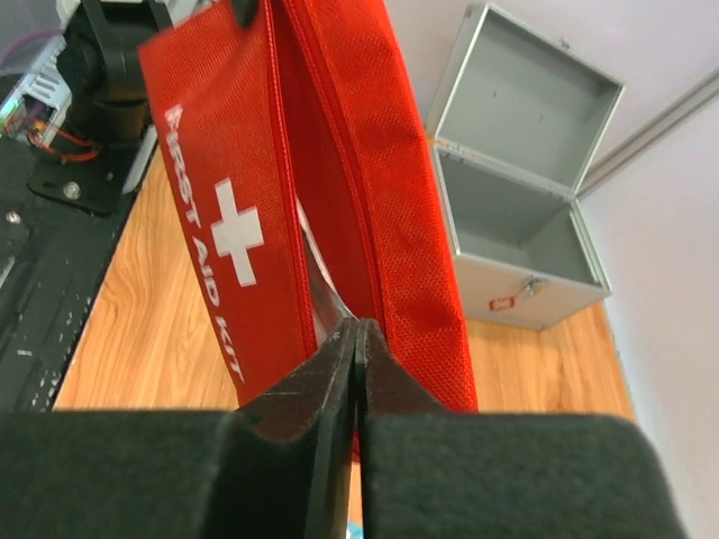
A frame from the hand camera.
Pixel [629, 165] — depth in centimetres? Answer in JSON.
Answer:
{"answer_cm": 86.2}
How far off is pixel [306, 158] from pixel [629, 165] in centimetres? Answer in JSON.
Answer:
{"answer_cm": 88.8}
depth from camera for pixel [306, 158]
Use centimetres. Answer in JSON.
Answer:
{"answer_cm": 15.5}
Next, the distance between pixel [269, 143] and pixel [399, 226]. Use centimetres. Answer in JSON.
Answer:
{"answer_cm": 5.0}
In this photo, does pixel [269, 143] lie less than 38 cm from the point the shot was taken from? Answer in JSON.
Answer:
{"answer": true}
Of the two, pixel [163, 284] and pixel [399, 226], which one is farther back? Answer in JSON.
Answer:
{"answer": "pixel [163, 284]"}
From where the camera stands, is pixel [265, 363] or pixel [125, 157] closer? Answer in JSON.
Answer:
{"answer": "pixel [265, 363]"}
